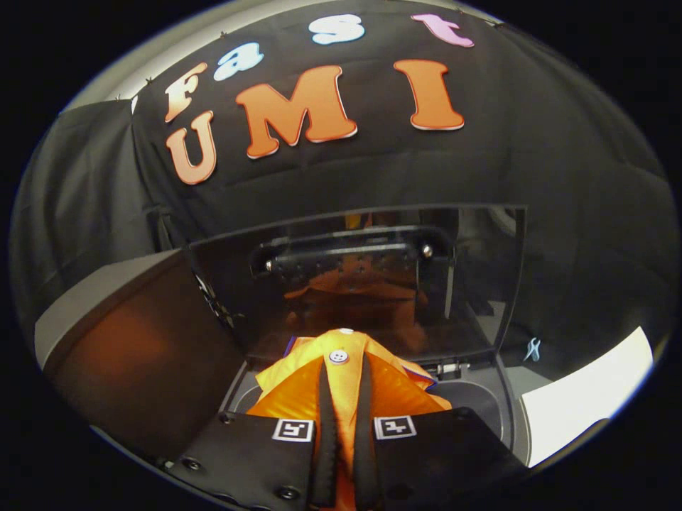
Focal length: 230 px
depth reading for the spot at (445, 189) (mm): 640
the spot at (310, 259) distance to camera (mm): 249
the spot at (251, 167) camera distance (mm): 717
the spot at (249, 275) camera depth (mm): 263
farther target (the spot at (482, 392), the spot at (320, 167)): spot at (320, 167)
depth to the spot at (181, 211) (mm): 884
